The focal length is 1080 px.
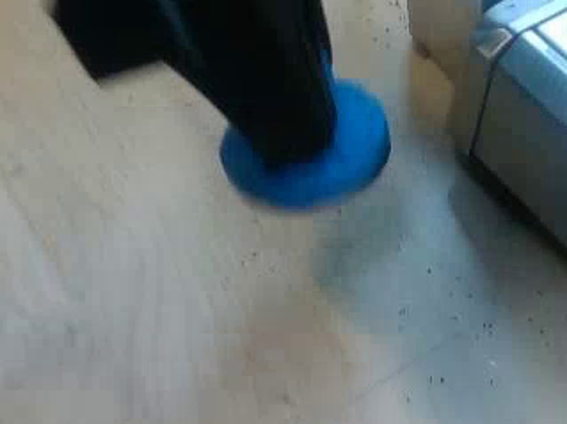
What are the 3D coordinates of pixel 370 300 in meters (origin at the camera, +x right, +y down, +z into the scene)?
(0.027, 0.028, 0.336)

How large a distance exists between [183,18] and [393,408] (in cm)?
13.8

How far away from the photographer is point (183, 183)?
0.38 m

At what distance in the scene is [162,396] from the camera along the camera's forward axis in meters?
0.32

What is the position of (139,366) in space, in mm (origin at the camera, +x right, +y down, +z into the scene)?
(-44, 47, 332)

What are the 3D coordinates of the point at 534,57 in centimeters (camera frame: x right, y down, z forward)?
(7.3, -4.5, 31.7)

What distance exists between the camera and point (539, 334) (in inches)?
12.54

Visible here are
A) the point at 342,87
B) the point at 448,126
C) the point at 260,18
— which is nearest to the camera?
the point at 260,18

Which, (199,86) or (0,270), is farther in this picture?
(0,270)

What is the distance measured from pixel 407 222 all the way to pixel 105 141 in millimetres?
117

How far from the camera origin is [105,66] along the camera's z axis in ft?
0.74

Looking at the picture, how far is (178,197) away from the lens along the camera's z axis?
376 millimetres

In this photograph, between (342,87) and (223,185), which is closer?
(342,87)

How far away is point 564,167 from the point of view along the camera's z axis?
30.7 centimetres

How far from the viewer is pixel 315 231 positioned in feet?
1.17

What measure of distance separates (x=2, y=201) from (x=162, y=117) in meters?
0.06

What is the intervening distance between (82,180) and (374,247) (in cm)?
10.8

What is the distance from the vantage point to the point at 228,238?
0.36 metres

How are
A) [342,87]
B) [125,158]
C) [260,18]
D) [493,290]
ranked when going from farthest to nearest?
1. [125,158]
2. [493,290]
3. [342,87]
4. [260,18]

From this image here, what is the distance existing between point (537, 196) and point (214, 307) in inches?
4.18

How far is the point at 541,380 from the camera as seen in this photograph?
0.31 meters

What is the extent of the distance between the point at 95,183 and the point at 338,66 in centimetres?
9.9

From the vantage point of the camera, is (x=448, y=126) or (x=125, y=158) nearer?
(x=448, y=126)
